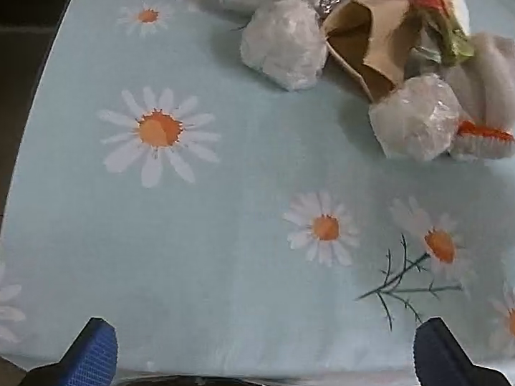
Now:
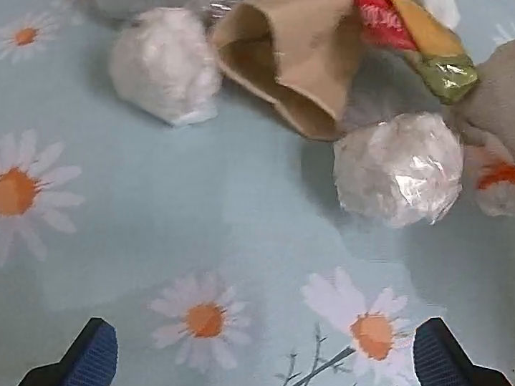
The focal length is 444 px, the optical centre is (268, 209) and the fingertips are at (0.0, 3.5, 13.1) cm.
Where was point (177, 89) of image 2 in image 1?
[307, 55]
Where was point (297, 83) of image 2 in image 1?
[375, 64]
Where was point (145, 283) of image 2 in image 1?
[278, 200]
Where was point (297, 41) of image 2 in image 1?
[380, 33]
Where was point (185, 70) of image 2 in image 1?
[314, 41]
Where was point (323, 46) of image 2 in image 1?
[390, 40]
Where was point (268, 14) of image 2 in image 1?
[370, 9]
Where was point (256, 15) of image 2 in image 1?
[361, 9]
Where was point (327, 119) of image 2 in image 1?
[390, 91]
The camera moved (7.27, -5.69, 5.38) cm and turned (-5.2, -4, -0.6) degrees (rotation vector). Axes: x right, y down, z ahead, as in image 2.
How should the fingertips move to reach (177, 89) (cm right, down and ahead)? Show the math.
Same point in image 1: (307, 55)
Lens distortion: small
Without the rotation = (307, 55) rotated by (5.2, 4, 0.6) degrees = (342, 7)
Shift in x = 342 - 177 = 165 px
Pixels from centre = 342 - 268 = 74 px
Depth = (focal length * move right - pixels from centre * move ahead) / shift = (444 * 7.27 - 74 * 5.38) / 165 = (3227.88 - 398.12) / 165 = 2829.76 / 165 = 17.2 cm
Right of the camera: about -3.7 cm
Down from the camera: about -4.8 cm
From the fingertips = (right, down, depth) - fingertips = (-3.7, -4.8, 17.2) - (0.0, 3.5, 13.1) = (-3.7, -8.3, 4.1) cm
Is that point where the fingertips would close? no
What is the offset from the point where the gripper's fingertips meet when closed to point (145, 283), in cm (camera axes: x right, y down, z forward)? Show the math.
Same point in image 1: (278, 200)
Lens distortion: small
Without the rotation = (278, 200) rotated by (5.2, 4, 0.6) degrees = (310, 160)
Shift in x = 310 - 145 = 165 px
Pixels from centre = 310 - 268 = 42 px
Depth = (focal length * move right - pixels from centre * move ahead) / shift = (444 * 7.27 - 42 * 5.38) / 165 = (3227.88 - 225.96) / 165 = 3001.92 / 165 = 18.2 cm
Right of the camera: about -5.2 cm
Down from the camera: about 3.2 cm
From the fingertips = (right, down, depth) - fingertips = (-5.2, 3.2, 18.2) - (0.0, 3.5, 13.1) = (-5.2, -0.3, 5.1) cm
Is that point where the fingertips would close? no
